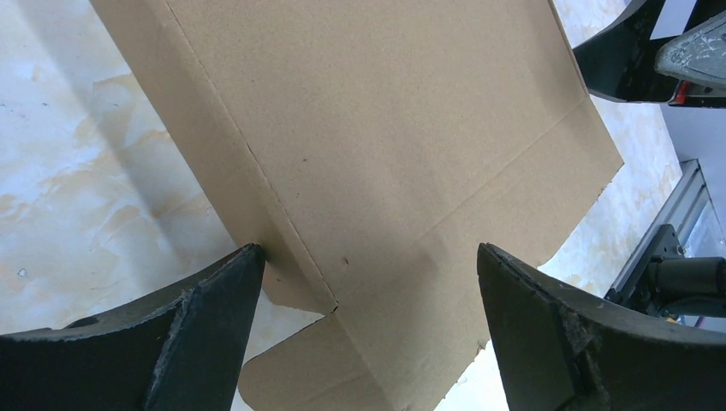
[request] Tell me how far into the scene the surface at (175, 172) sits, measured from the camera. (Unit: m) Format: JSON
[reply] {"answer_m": 0.168}
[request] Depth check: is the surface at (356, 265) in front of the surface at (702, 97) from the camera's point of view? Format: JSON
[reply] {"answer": true}
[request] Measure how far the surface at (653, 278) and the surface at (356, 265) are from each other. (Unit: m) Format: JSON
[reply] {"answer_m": 0.421}
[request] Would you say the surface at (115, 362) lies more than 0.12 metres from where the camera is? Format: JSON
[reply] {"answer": false}
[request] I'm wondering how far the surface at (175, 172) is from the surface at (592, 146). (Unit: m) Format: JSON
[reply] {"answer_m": 0.266}
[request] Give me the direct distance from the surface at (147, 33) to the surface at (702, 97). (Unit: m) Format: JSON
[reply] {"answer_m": 0.340}
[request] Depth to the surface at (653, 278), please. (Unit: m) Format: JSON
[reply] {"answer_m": 0.407}
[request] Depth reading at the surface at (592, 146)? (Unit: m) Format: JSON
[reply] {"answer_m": 0.261}
